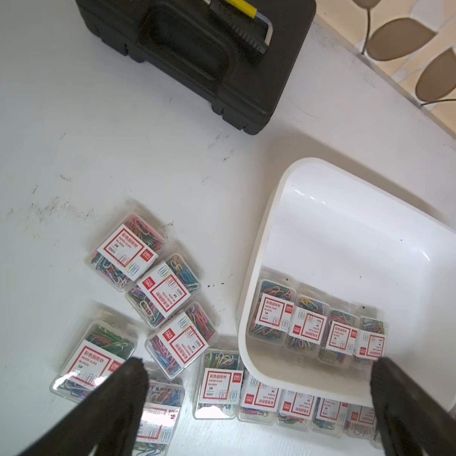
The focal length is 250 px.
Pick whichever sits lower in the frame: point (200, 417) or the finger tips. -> point (200, 417)
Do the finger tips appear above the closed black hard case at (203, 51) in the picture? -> no
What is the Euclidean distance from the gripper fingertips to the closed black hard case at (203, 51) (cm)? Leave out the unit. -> 32.7
